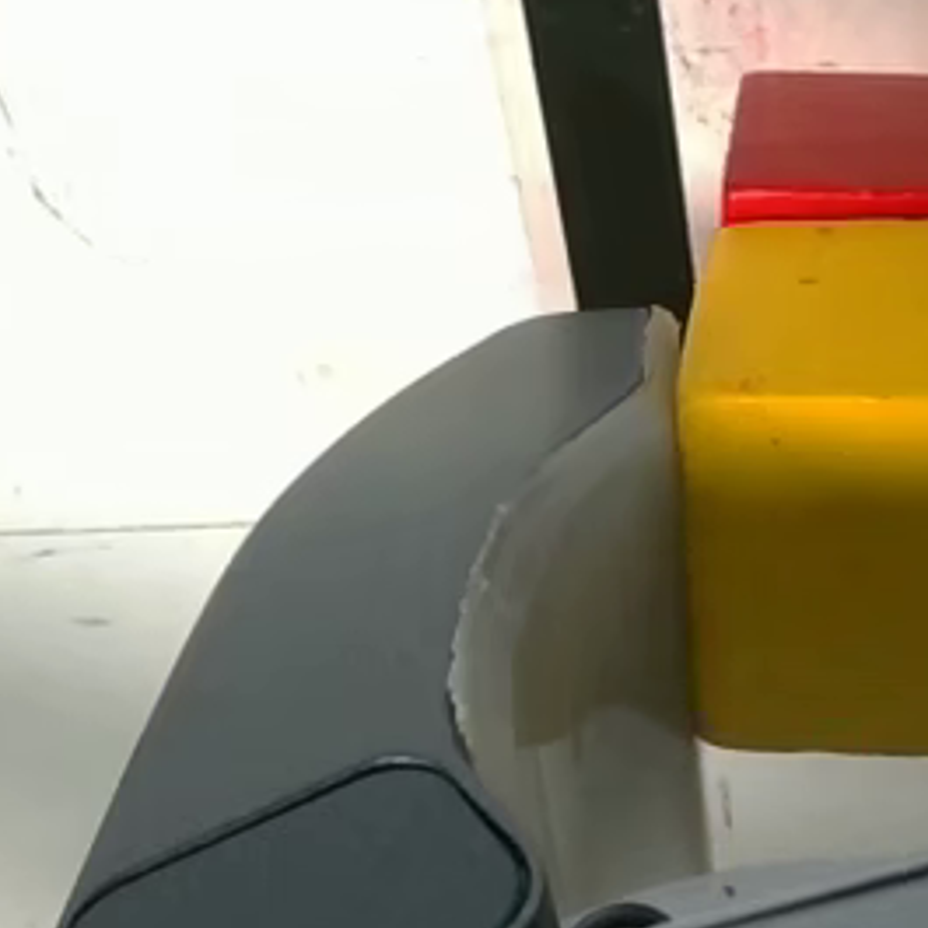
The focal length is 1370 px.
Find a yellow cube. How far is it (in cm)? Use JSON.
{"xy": [908, 390], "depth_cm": 11.4}
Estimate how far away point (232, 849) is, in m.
0.071
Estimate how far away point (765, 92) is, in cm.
17.3
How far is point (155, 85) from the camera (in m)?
0.190
